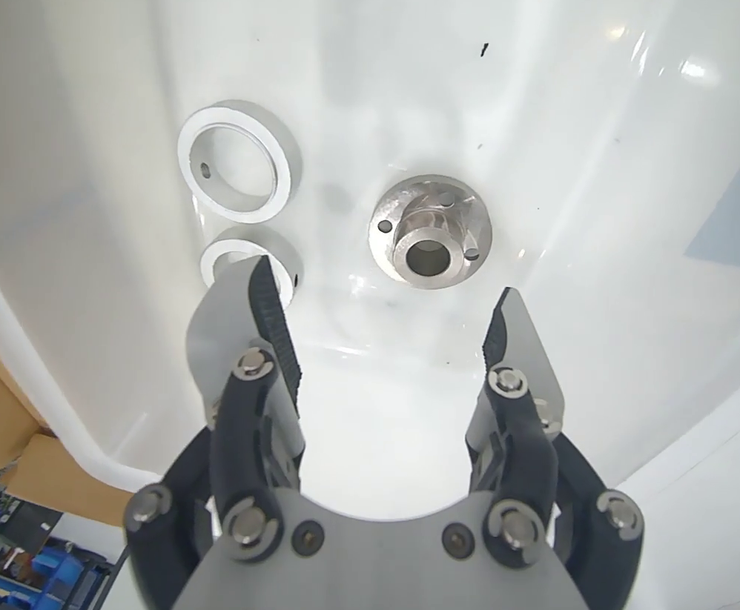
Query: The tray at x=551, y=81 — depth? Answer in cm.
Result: 12.1 centimeters
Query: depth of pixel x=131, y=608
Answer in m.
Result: 0.629 meters
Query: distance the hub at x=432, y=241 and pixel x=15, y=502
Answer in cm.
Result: 388.2 centimeters
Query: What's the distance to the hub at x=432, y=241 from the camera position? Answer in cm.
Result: 14.6 centimeters
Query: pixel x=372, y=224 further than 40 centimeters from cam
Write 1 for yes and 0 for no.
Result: 0
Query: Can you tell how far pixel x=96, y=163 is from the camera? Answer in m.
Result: 0.169 meters
